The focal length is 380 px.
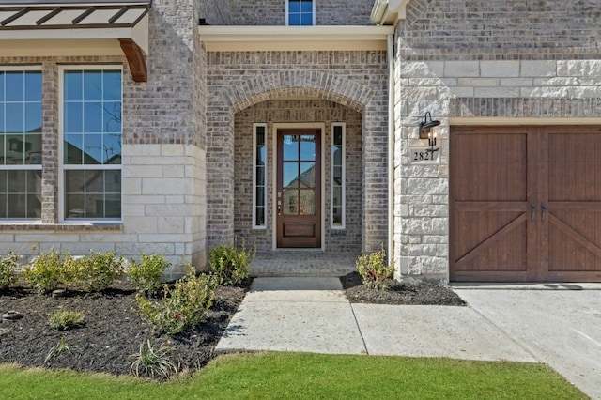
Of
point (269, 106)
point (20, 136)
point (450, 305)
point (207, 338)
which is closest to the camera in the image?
point (207, 338)

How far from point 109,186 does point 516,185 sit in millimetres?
6382

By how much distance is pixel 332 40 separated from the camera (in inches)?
245

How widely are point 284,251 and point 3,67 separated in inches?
229

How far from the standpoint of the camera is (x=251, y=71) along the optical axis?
21.1 ft

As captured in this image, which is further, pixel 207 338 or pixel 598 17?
pixel 598 17

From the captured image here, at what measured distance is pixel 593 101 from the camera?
5.67 metres

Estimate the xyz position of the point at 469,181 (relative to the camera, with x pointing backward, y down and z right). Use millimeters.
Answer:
(-5879, -284, 2616)

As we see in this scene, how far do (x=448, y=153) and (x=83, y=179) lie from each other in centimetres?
574

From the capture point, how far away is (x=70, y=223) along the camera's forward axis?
5.88 m

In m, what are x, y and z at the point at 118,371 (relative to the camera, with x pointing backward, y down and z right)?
(-3.22, 1.46, -1.54)

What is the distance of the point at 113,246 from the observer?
585 cm

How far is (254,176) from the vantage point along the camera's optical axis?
812cm

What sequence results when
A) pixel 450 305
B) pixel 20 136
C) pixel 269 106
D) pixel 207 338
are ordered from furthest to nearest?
pixel 269 106
pixel 20 136
pixel 450 305
pixel 207 338

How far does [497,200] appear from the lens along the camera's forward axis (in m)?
5.88

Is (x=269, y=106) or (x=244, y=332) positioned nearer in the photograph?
(x=244, y=332)

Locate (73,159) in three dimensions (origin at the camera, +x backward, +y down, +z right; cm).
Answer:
(-603, -65, -361)

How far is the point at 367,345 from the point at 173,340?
1909 millimetres

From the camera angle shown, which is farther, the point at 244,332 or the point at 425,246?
the point at 425,246

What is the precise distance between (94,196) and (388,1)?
5.46m

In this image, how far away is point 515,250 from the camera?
19.3 ft

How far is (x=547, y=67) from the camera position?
5.68 metres

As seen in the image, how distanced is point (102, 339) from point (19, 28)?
4463 millimetres
